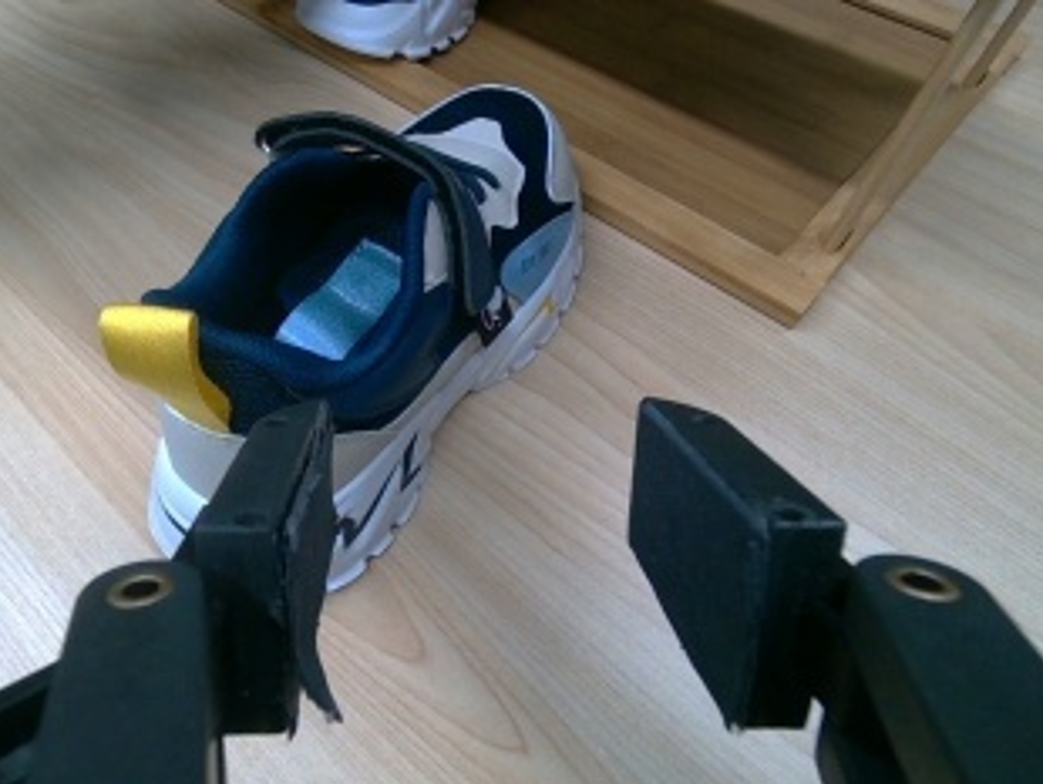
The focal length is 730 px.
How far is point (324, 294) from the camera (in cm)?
22.8
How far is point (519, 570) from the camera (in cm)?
23.9
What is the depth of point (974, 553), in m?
0.235
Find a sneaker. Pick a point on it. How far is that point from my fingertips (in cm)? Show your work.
Where the fingertips would meet: pixel (480, 446), depth ≈ 11.2 cm
Sneaker: pixel (358, 217), depth ≈ 24.5 cm
Forward = object depth - fingertip depth = 24.5 - 11.2 = 13.3 cm
Right of the fingertips ≈ -3.0 cm
Down from the fingertips ≈ -6.9 cm
Distance = sqrt(forward^2 + right^2 + down^2) = sqrt(13.3^2 + (-3.0)^2 + (-6.9)^2) = 15.3 cm
